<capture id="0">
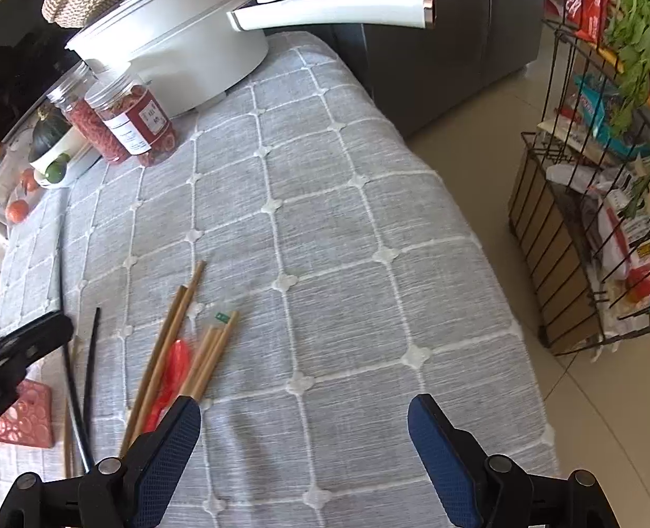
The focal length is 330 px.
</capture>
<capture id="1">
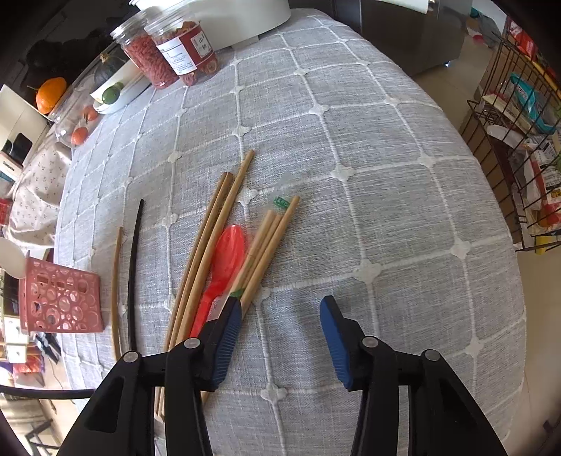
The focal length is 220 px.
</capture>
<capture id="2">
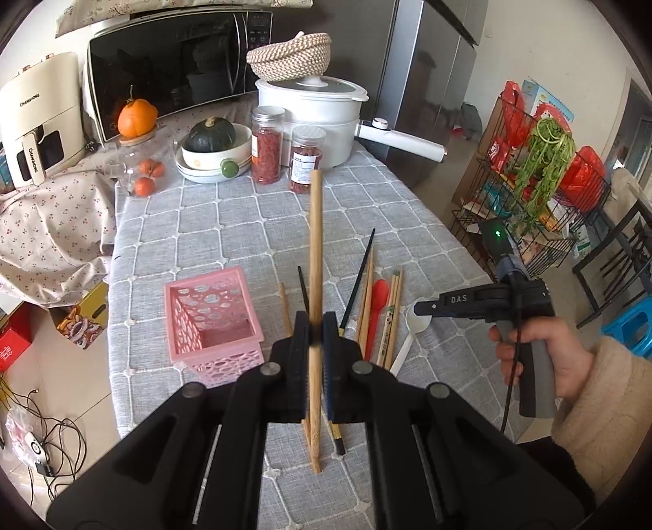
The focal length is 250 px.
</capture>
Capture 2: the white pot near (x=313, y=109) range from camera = 394 millimeters
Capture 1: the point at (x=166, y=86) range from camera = 227 millimeters
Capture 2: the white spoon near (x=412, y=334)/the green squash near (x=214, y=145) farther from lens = The green squash
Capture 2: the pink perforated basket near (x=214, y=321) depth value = 258 millimeters
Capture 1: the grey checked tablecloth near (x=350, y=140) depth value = 146 millimeters
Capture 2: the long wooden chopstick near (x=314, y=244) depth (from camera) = 142 millimeters
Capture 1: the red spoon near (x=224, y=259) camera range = 142 millimeters
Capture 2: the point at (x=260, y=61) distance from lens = 359 millimeters
